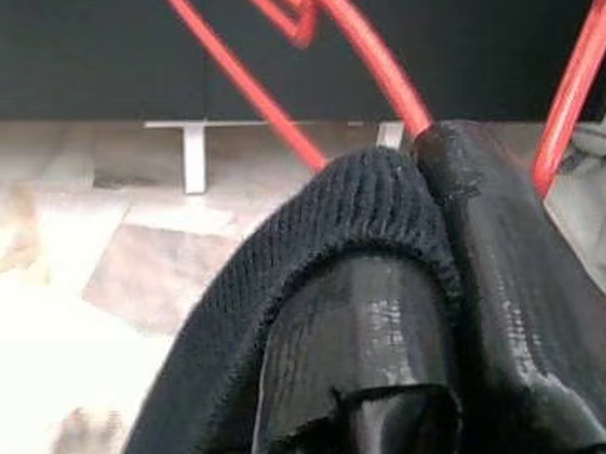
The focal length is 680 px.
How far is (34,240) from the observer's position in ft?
3.909

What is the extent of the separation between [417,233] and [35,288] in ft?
3.727

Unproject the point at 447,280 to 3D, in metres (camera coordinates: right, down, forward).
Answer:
(0.014, 0.005, 0.064)

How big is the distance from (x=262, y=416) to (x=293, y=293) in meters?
0.012

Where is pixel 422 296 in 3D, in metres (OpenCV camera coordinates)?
(0.011, 0.006, 0.061)

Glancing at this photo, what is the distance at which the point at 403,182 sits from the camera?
0.072 metres

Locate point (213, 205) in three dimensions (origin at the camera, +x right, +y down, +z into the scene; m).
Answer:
(-0.173, -0.042, 1.310)

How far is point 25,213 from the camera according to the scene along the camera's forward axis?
124.3cm

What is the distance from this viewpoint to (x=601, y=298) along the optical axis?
6.7cm

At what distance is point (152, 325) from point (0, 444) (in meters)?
0.270

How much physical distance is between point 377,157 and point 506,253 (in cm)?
1.9

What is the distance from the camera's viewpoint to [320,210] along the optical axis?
0.070 meters

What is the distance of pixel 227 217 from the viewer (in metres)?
1.288

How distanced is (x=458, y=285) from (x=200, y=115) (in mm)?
1098

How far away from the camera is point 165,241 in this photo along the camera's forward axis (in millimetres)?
1219

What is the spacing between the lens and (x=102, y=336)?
3.429 ft

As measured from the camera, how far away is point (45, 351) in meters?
1.014
